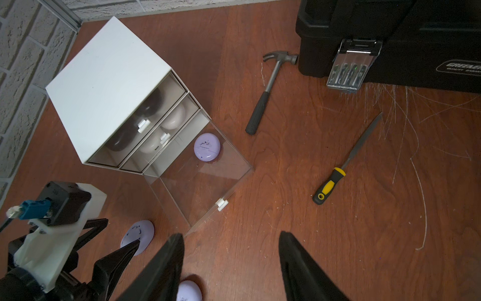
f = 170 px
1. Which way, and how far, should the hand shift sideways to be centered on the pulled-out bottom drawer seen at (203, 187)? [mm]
left by 57 mm
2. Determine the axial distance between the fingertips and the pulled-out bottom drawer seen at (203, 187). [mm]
184 mm
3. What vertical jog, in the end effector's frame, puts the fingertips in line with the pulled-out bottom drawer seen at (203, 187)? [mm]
down by 111 mm
